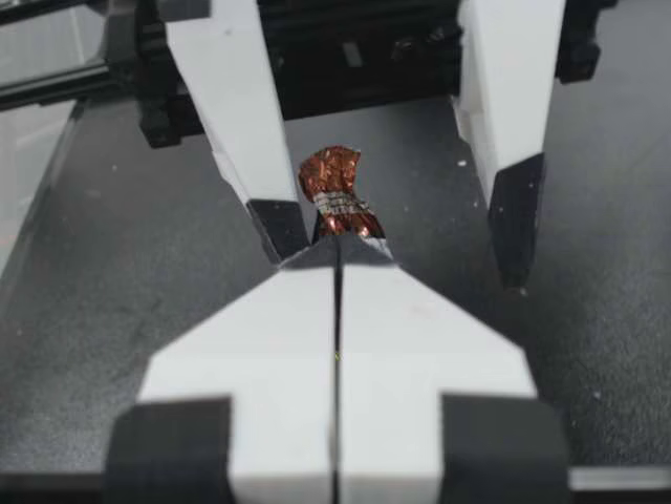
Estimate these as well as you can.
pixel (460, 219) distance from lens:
43.0 cm
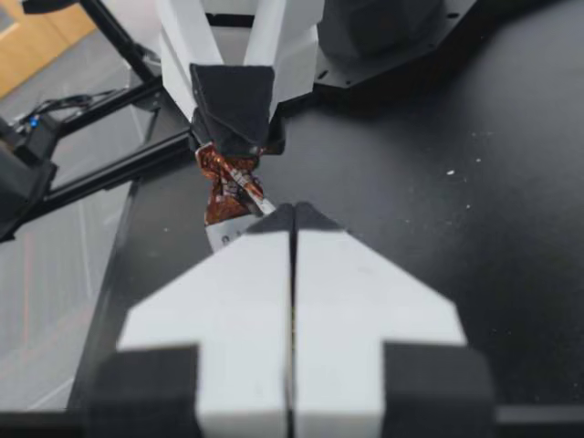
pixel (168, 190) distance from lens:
66.1 cm
